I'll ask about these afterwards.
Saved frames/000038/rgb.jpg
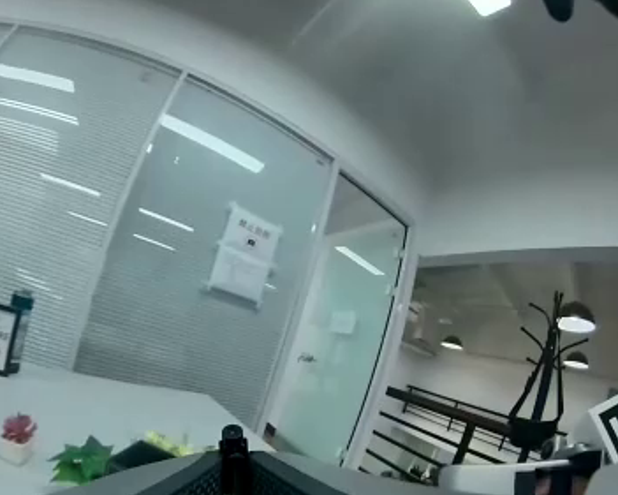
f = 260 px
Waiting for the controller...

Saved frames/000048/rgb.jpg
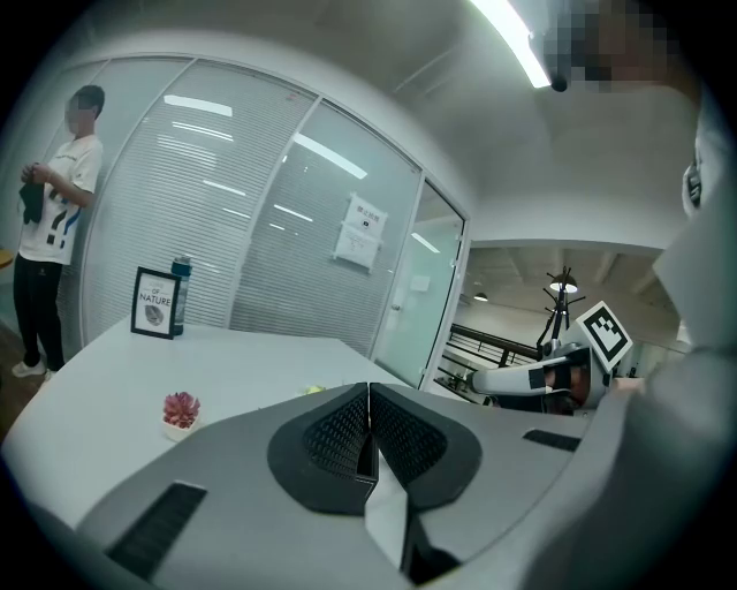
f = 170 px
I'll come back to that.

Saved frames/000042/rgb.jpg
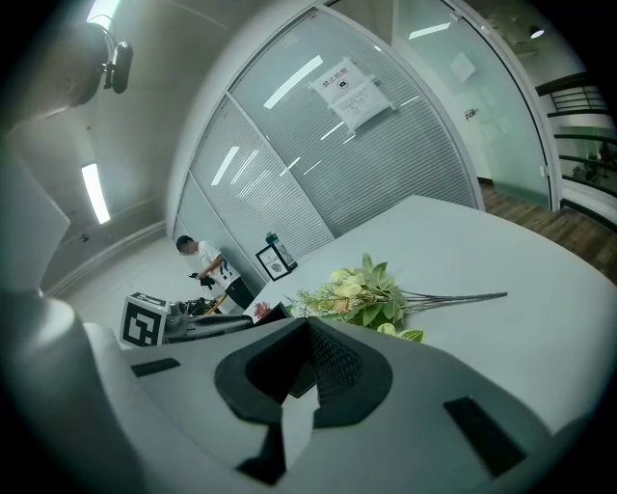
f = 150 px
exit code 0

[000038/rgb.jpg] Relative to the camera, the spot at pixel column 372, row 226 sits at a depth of 237 centimetres.
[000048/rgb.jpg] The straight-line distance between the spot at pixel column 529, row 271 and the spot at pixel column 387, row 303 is 451 centimetres.
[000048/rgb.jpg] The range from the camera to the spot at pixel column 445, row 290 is 200 centimetres.
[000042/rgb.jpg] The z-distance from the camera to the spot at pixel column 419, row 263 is 27 centimetres.
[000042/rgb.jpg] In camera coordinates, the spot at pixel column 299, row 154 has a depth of 97 centimetres.
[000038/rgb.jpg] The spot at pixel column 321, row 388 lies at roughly 216 centimetres from the camera.
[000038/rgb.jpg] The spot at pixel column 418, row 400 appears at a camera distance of 187 centimetres.
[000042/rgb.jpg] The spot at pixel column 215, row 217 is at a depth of 166 centimetres.
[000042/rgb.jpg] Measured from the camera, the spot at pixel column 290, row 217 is 123 centimetres away.
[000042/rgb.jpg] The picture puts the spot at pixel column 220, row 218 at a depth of 162 centimetres.
